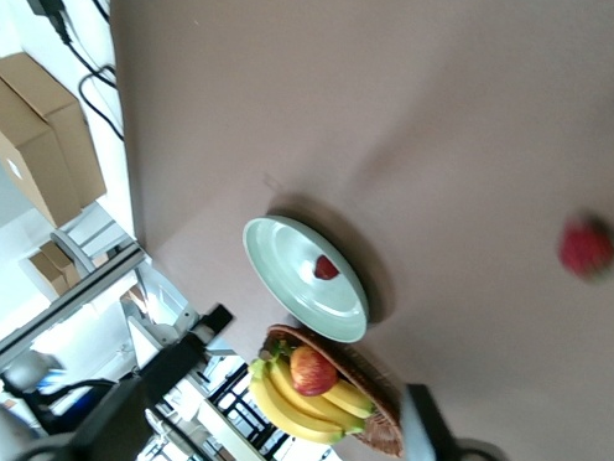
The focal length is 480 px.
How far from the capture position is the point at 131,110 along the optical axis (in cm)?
69.3

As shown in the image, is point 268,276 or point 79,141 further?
point 79,141

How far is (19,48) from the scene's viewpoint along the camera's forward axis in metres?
0.867

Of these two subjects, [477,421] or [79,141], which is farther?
[79,141]

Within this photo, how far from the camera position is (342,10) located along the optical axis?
0.335m

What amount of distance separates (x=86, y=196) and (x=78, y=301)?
0.857ft

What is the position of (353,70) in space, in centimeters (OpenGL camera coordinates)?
(3.5, 12.2, -36.1)

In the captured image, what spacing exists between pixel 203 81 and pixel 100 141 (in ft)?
1.480

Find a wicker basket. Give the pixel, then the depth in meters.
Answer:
(375,399), 0.658 meters

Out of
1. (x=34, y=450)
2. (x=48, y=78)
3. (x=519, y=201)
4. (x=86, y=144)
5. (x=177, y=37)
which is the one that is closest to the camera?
(x=34, y=450)

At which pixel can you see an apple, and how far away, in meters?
(313, 371), 0.677 meters

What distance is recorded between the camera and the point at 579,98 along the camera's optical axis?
263 mm

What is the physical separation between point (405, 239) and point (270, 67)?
19.8 centimetres

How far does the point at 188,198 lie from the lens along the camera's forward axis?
0.750 m

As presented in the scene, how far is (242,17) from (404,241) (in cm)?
24.6

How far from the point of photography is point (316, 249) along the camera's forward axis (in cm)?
55.2

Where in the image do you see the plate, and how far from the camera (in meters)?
[284, 272], 0.634 meters

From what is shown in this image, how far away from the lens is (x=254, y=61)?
0.434 metres

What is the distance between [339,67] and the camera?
1.213 ft

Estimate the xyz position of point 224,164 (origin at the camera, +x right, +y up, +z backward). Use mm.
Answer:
(-102, 83, -597)
